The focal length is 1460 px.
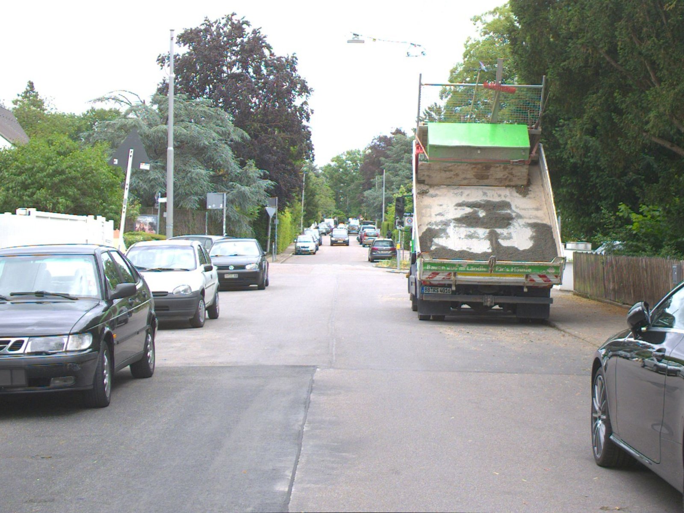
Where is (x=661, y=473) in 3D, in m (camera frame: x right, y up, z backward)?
(2.02, -1.36, -9.26)

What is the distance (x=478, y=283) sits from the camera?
24.7m

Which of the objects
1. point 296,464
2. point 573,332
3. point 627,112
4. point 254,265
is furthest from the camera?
point 254,265

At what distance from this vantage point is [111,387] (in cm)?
1268

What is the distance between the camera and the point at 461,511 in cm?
832

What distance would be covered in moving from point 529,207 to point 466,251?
1.98 m

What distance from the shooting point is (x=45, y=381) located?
39.8ft

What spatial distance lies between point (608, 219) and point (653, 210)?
133 centimetres

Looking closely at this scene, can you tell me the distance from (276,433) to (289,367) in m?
5.39

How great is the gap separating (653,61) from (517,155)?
3.37 metres

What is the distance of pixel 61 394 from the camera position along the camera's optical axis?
39.7 ft

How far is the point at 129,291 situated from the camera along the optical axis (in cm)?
1364

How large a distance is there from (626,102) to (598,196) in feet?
20.5

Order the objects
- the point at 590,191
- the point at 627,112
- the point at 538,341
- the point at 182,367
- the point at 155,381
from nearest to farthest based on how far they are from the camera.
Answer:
the point at 155,381 → the point at 182,367 → the point at 538,341 → the point at 627,112 → the point at 590,191

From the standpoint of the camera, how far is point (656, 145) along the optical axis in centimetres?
2822

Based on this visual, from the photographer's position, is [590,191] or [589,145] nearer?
[589,145]

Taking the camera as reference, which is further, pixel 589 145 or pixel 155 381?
pixel 589 145

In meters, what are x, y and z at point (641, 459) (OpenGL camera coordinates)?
(1.79, -1.21, -8.75)

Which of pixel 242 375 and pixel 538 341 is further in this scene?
pixel 538 341

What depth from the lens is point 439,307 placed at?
25.6 m

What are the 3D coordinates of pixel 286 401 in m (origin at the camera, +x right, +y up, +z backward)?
(-0.51, -1.33, -13.50)

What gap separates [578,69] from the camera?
1118 inches

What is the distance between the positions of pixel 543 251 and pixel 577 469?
1557 centimetres
